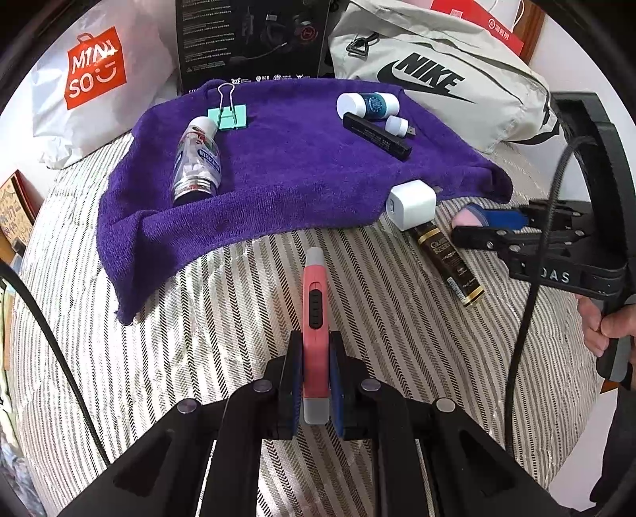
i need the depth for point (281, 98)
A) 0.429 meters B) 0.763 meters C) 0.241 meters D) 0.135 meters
C
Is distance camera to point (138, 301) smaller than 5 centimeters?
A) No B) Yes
A
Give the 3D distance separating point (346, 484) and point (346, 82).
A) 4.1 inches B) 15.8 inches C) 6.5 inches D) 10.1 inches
B
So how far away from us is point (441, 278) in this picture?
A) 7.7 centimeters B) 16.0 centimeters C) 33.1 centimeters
B
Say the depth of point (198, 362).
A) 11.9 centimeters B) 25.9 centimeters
A
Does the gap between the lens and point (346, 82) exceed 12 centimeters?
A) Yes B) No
A
